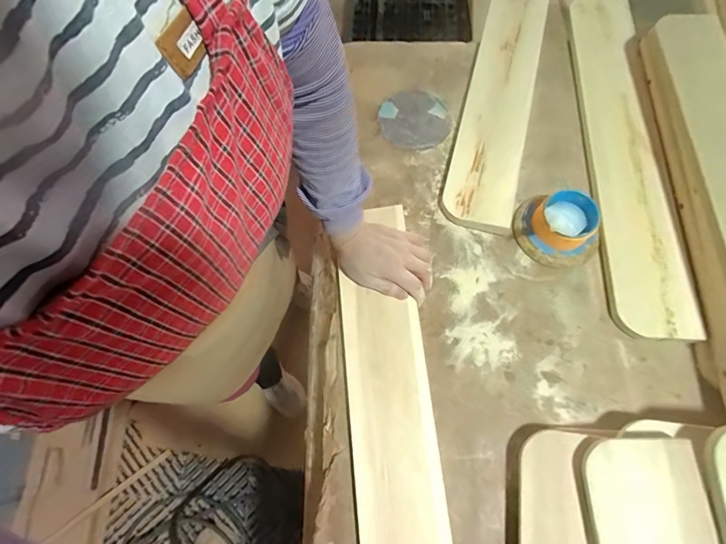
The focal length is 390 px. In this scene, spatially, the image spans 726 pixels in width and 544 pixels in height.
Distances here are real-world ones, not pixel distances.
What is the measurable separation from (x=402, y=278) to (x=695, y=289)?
368 mm

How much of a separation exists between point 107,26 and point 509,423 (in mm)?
506

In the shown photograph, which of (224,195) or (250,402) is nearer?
(224,195)

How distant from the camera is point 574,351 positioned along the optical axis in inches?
19.48

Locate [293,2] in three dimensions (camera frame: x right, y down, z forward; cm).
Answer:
(-4.5, -17.6, 25.2)

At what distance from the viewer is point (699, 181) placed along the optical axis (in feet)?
1.656

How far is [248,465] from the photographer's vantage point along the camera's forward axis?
3.898 ft

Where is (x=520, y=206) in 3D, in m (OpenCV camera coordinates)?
(0.227, -0.095, 0.558)

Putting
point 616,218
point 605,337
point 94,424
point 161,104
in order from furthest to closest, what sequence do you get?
point 94,424
point 616,218
point 605,337
point 161,104

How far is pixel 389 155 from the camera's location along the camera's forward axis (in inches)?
23.54

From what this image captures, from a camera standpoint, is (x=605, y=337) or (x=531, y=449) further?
(x=605, y=337)

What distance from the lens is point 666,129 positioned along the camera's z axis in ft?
1.829

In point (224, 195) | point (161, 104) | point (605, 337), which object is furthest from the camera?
point (605, 337)

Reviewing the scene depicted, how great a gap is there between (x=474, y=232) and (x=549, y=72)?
13.06 inches

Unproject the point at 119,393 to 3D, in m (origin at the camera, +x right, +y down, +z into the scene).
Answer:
(-0.137, 0.068, 0.217)

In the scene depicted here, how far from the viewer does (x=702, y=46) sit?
0.564m

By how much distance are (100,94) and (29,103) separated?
0.094 feet

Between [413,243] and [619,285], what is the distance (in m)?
0.287

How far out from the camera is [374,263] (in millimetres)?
485

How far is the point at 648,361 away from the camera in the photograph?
48.8 centimetres

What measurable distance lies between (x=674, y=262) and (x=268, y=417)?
1098 millimetres

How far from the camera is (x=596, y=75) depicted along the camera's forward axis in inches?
26.01

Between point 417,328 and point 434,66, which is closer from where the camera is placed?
point 417,328
